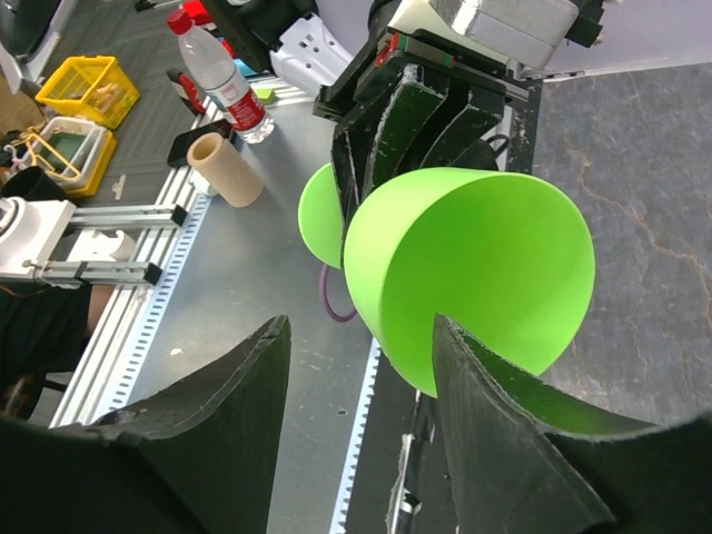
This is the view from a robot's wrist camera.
What's the distance to the spot at <200, 320> from the camera position in cm?
Answer: approx. 68 cm
Along the viewing direction, how far away is the spot at <387, 137> in cm?
Answer: approx. 23 cm
Taking depth into account, what's the distance between the spot at <358, 189> and the spot at <387, 137> in cm?
Answer: approx. 4 cm
ok so the spot at <92, 88> and the spot at <493, 296>, which one is further away from the camera in this shot
Answer: the spot at <92, 88>
Can you tell how far the spot at <358, 189> is from the camera in cm?
Answer: approx. 27 cm
The spot at <135, 126>: less than 600 cm from camera?
Answer: yes
